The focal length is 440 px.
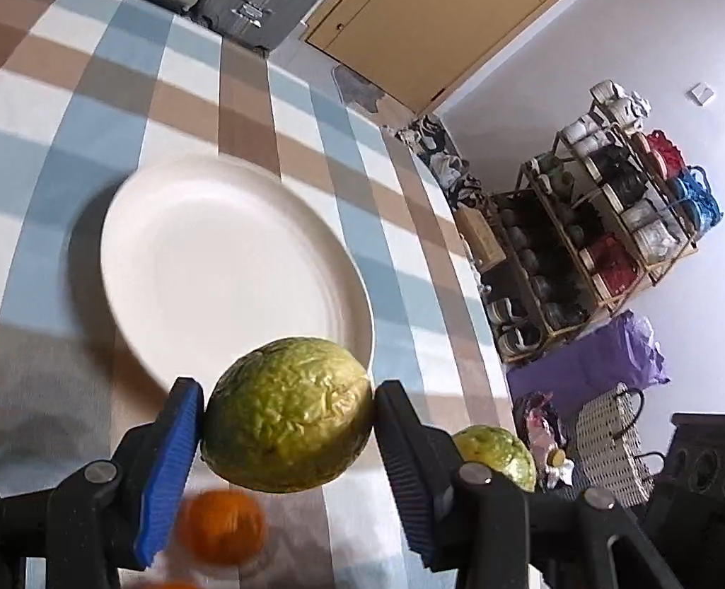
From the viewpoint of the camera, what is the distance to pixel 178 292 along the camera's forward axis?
24.2cm

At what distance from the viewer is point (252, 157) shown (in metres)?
0.364

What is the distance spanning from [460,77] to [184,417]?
262.7 centimetres

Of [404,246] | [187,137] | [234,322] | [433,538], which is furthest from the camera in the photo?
[404,246]

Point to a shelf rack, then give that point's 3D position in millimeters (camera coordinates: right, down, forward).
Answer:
(602, 228), at (944, -238, 1493)

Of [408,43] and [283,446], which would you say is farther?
[408,43]

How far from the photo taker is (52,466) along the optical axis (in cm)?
14.9

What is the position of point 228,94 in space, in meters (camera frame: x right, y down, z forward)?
(-0.128, -0.201, 0.388)

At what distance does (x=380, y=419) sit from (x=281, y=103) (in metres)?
0.426

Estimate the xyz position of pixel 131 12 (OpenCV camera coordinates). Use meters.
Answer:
(-0.232, -0.303, 0.343)

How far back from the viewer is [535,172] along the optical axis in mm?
1614

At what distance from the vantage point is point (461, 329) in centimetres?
48.4

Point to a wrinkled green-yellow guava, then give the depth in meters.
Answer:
[288,413], 0.103 meters

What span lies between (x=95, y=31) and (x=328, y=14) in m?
1.890

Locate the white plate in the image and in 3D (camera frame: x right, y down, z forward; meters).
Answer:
[227,264], at (-0.090, -0.020, 0.280)

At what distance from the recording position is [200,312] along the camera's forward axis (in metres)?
0.248

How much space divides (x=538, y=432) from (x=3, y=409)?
37.67 inches

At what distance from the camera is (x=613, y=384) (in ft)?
4.064

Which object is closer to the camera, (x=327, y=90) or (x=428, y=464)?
(x=428, y=464)

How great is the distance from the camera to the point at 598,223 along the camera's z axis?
150.7 cm
